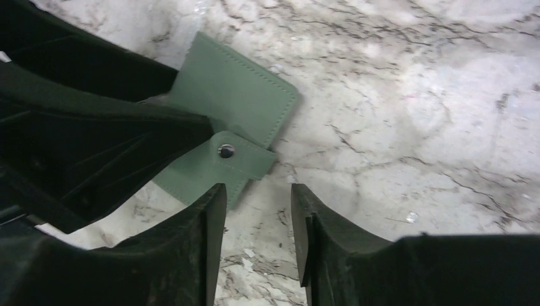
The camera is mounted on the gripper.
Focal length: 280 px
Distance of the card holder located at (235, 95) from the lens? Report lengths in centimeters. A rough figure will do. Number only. 17
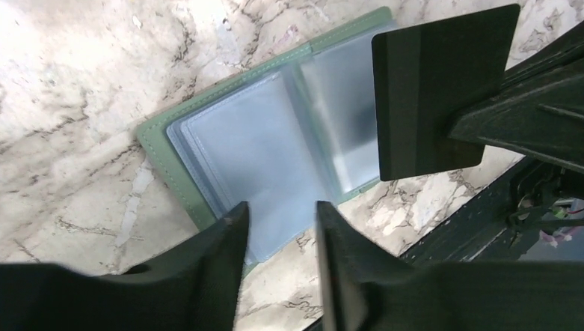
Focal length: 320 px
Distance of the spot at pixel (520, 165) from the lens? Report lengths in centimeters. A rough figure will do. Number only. 33
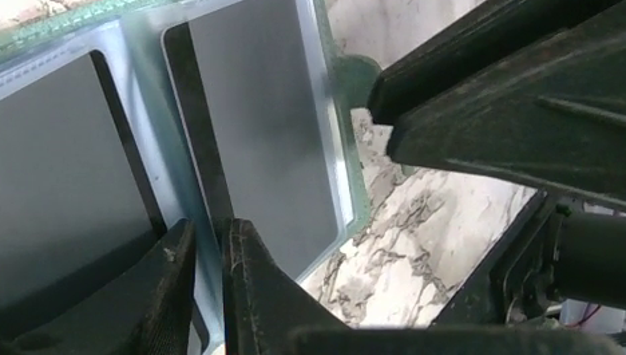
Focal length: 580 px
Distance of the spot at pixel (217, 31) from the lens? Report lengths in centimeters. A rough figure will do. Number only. 15
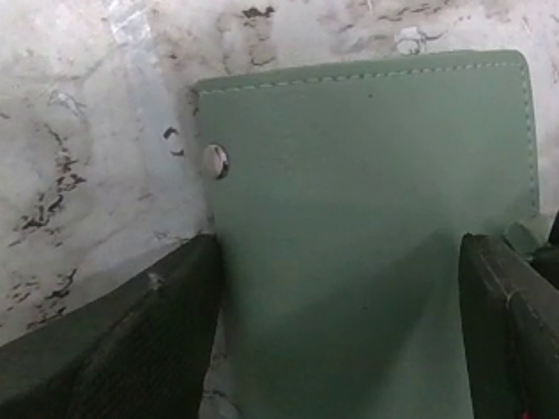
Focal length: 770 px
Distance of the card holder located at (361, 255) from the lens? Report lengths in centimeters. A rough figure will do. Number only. 15
